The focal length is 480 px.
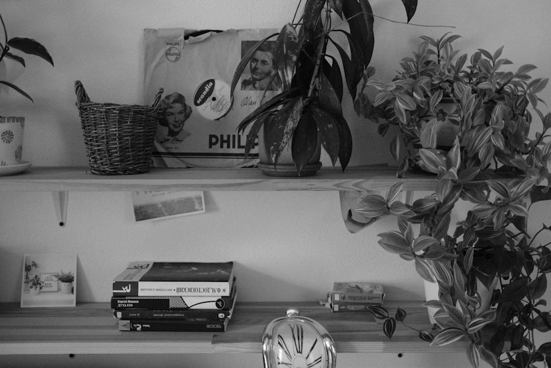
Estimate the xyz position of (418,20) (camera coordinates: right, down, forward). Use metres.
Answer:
(0.39, -0.44, 1.30)

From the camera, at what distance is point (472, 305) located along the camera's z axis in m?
1.04

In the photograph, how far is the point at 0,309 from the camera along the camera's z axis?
1.31 m

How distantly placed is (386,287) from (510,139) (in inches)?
21.9

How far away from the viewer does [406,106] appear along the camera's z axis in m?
1.03

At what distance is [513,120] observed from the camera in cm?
109

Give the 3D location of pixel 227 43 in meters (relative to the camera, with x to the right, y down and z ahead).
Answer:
(-0.13, -0.38, 1.29)

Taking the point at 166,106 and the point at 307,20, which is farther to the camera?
the point at 166,106

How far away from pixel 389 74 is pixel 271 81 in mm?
372

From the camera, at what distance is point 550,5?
1.31 metres

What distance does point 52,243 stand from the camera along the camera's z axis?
4.45 feet

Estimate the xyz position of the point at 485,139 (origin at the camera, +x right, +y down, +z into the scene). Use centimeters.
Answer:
(43, -9, 98)

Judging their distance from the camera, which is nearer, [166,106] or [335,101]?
[335,101]

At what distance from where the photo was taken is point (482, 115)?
3.33ft

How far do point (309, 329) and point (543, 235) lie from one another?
77 cm

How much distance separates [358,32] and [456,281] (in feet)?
1.94

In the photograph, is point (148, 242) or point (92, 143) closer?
point (92, 143)

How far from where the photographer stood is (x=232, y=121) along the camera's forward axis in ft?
4.29

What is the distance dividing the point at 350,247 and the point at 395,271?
0.49 ft

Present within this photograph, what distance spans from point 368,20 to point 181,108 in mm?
540

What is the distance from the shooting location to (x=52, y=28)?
4.24 ft
